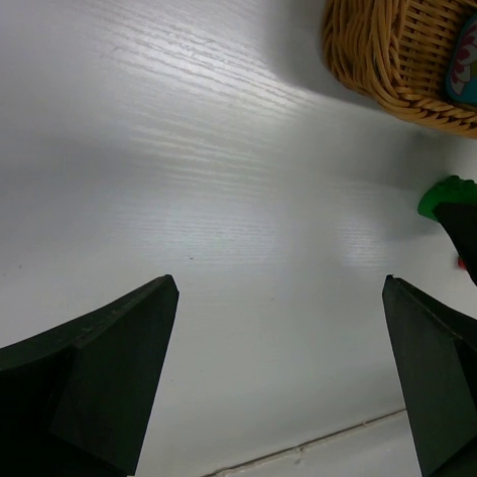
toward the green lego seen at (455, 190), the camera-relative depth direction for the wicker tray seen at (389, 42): farther
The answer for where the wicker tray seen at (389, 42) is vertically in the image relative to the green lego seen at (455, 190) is up.
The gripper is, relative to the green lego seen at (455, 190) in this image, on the left.
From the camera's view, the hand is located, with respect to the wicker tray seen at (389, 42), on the left.
